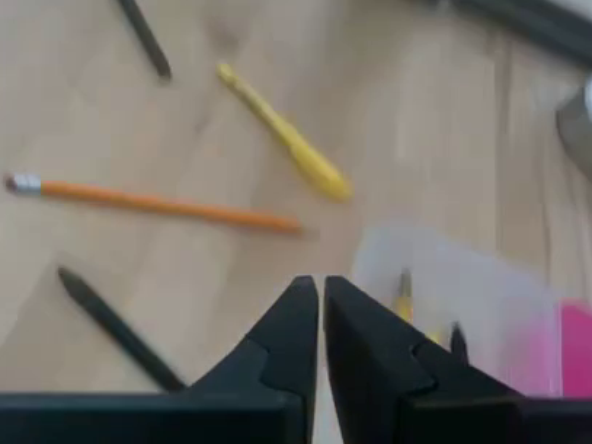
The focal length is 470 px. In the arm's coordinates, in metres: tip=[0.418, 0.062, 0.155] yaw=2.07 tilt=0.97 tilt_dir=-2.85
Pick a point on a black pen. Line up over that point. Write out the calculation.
Black pen: pixel (121, 329)
Going straight down, the gripper lands at: (201, 434)
Offset right in the image ≈ -0.047 m
Offset up in the image ≈ 0.047 m
Image right, in the arm's axes = (cos(yaw), sin(yaw)) = (cos(2.07), sin(2.07)) = (-0.479, 0.878)
Image up, in the arm's axes = (-sin(yaw), cos(yaw)) = (-0.878, -0.479)
Move = offset right × image right + offset up × image up = -0.047 × (-0.479, 0.878) + 0.047 × (-0.878, -0.479) = (-0.019, -0.064) m
Goal = tip + move = (0.418, 0.062) + (-0.019, -0.064) = (0.399, -0.002) m
Length of the move = √((-0.019)² + (-0.064)²) = 0.067 m
Lined up to begin with (within 0.02 m)? 0.067 ≥ 0.02, so no
